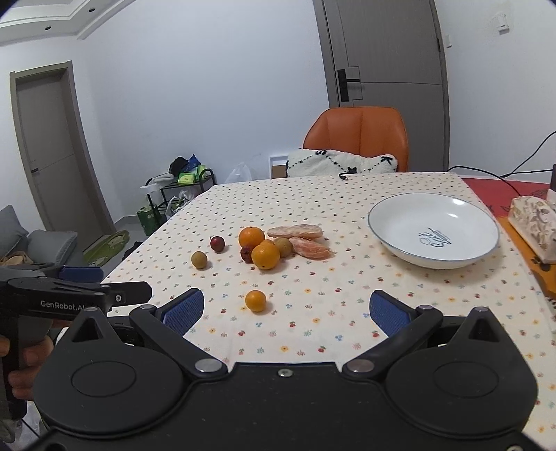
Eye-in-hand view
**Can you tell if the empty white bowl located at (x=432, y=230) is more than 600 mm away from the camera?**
no

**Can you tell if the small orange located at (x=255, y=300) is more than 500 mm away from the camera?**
no

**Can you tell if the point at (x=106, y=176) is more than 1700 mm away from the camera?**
yes

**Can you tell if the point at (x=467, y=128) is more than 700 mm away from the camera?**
yes

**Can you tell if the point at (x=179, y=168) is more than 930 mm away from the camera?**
yes

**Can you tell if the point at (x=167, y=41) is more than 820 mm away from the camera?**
yes

